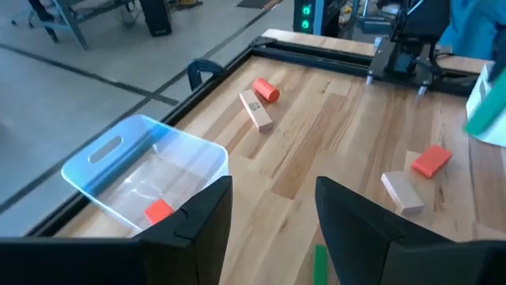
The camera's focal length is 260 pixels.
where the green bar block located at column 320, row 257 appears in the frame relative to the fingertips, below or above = below
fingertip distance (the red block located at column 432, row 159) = 39 cm
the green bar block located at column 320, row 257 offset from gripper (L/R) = 7 cm to the right
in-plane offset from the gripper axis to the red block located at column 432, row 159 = 27 cm to the right; 10 cm down
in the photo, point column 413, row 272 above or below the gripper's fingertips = below
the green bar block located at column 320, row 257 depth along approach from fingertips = 14 cm
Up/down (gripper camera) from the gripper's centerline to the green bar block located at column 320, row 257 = down
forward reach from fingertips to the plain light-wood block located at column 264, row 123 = 37 cm
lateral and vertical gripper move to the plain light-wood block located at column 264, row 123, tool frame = 1 cm to the right; 7 cm down
